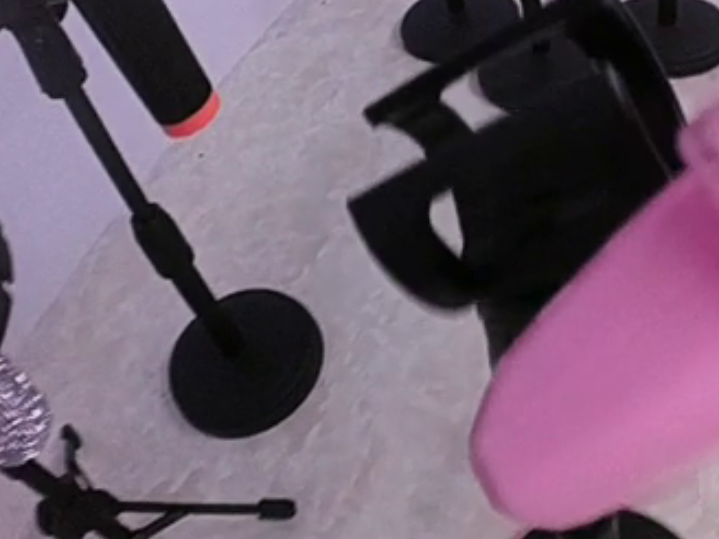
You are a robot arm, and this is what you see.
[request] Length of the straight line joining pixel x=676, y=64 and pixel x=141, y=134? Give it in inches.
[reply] approx. 18.3in
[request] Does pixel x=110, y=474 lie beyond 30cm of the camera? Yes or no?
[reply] yes
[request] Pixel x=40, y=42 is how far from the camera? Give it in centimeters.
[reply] approx. 31.4cm
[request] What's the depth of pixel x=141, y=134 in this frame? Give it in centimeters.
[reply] approx. 67.5cm
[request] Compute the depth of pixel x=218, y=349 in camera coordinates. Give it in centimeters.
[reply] approx. 51.4cm
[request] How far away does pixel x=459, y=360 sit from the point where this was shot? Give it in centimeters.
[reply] approx. 47.5cm
